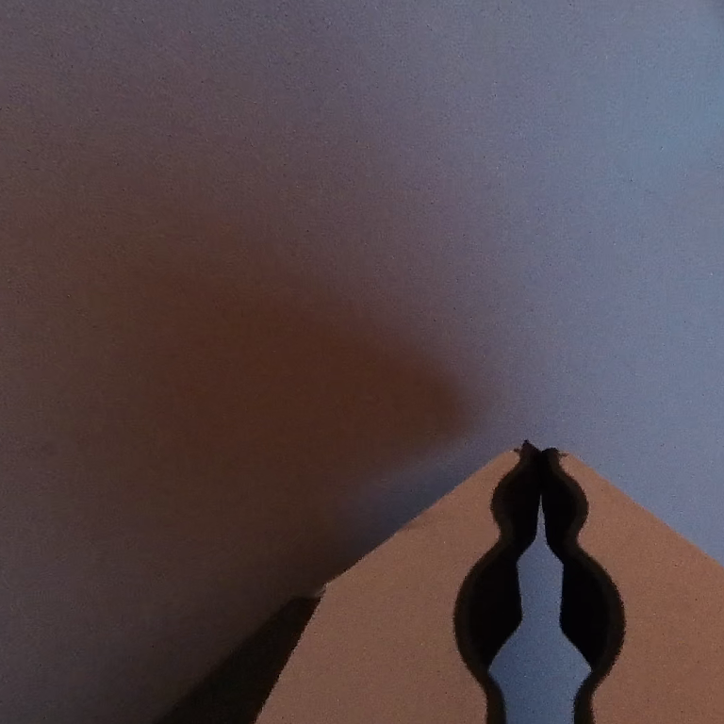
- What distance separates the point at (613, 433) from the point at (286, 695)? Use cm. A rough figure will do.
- 13 cm
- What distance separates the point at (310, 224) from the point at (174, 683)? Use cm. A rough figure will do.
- 8 cm
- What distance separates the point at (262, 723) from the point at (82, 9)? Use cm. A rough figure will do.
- 11 cm
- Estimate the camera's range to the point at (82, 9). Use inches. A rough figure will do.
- 6 in
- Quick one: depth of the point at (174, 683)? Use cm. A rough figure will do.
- 11 cm
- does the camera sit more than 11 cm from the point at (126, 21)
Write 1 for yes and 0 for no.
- 1
